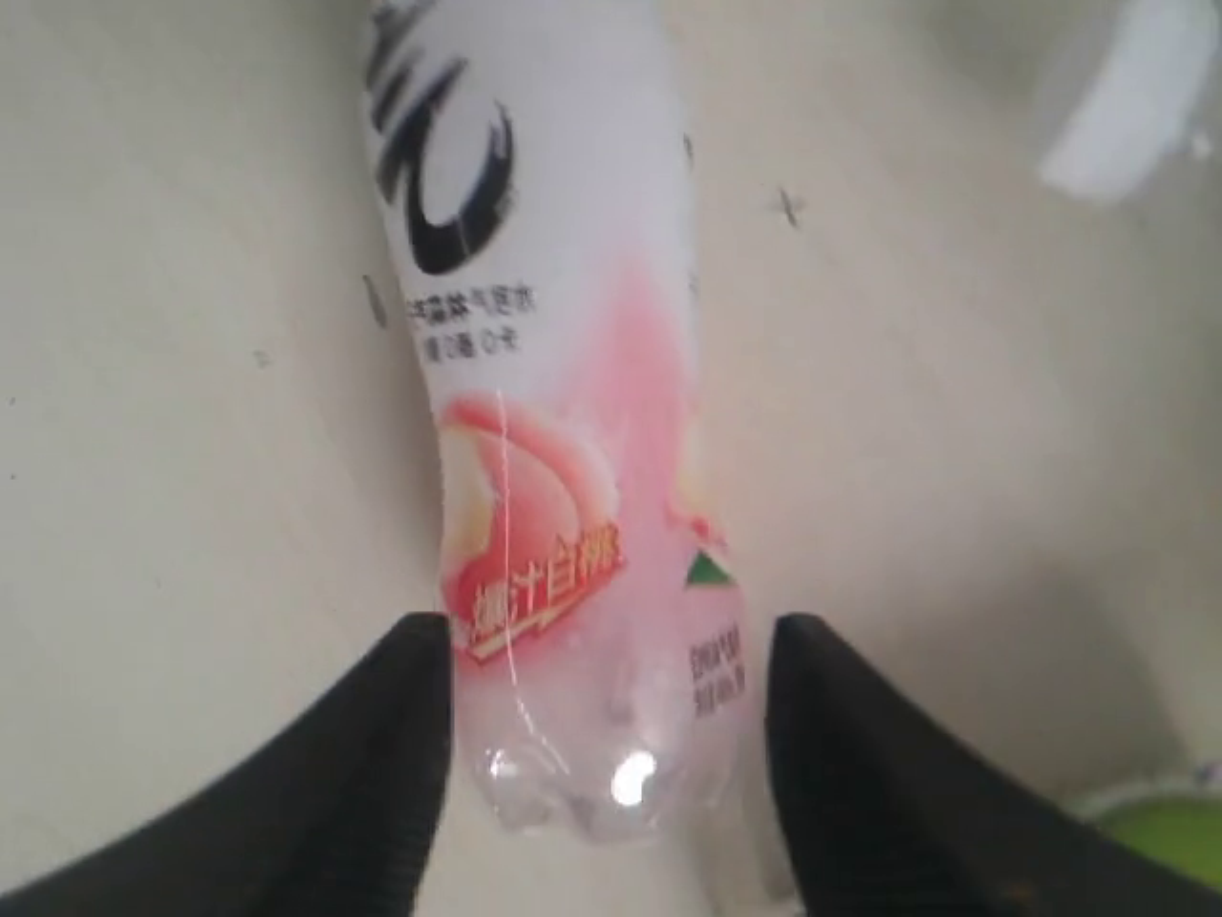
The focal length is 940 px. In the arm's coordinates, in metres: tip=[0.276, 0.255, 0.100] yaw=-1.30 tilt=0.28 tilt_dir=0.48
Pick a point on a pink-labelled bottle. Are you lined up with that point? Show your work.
Pink-labelled bottle: pixel (552, 480)
Spot straight below the gripper: (617, 566)
Error right in the image ≈ -0.012 m
Error up in the image ≈ 0.016 m
Image right, in the arm's axes = (cos(yaw), sin(yaw)) = (cos(-1.30), sin(-1.30)) = (0.267, -0.964)
Image up, in the arm's axes = (-sin(yaw), cos(yaw)) = (0.964, 0.267)
Move = error right · image right + error up · image up = -0.012 · (0.267, -0.964) + 0.016 · (0.964, 0.267) = (0.012, 0.016) m
Target = tip + move = (0.276, 0.255) + (0.012, 0.016) = (0.288, 0.271) m
Length of the move = √(0.012² + 0.016²) = 0.02000 m
Lined up (within 0.02 m)? 0.02000 ≥ 0.02, so no
